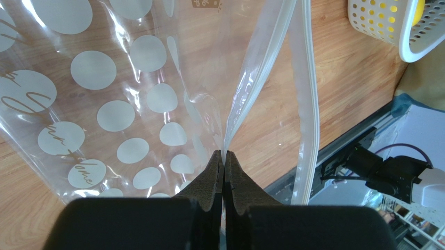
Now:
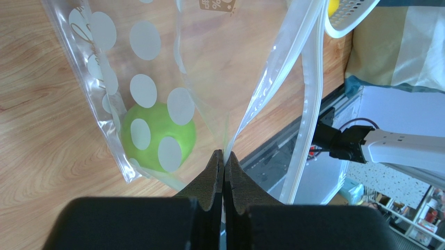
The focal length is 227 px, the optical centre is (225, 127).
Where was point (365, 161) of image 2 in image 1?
[411, 201]
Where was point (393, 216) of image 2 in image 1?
[411, 228]
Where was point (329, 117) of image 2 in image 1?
[368, 138]
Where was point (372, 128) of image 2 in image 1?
[429, 165]
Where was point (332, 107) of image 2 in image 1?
[374, 126]
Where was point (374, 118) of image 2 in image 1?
[420, 140]
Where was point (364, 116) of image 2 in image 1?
[406, 136]
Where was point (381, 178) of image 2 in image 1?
hidden
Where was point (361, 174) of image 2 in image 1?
hidden
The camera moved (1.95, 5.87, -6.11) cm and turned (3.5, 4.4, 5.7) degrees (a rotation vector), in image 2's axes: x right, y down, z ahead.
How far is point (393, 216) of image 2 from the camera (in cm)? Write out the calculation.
Same point in image 1: (411, 228)
Lens distortion: small
Without the rotation = (411, 228) rotated by (-3.5, -4.4, -5.7) degrees = (397, 221)
Parallax in y = 221 − 216 = 5 px, too small to triangulate
Depth ≈ 364.9 cm
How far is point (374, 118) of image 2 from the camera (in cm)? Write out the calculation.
Same point in image 1: (420, 140)
Lens distortion: small
Without the rotation = (420, 140) rotated by (-3.5, -4.4, -5.7) degrees = (393, 135)
Parallax in x = 393 − 374 = 19 px
Pixels from centre = 393 − 225 = 168 px
Depth = (focal length × move right − pixels from centre × move ahead) ÷ parallax = (227 × 1.95 − 168 × (-6.11)) ÷ 19 = (442.65 − (-1026.48)) ÷ 19 = 1469.13 ÷ 19 = 77.3 cm
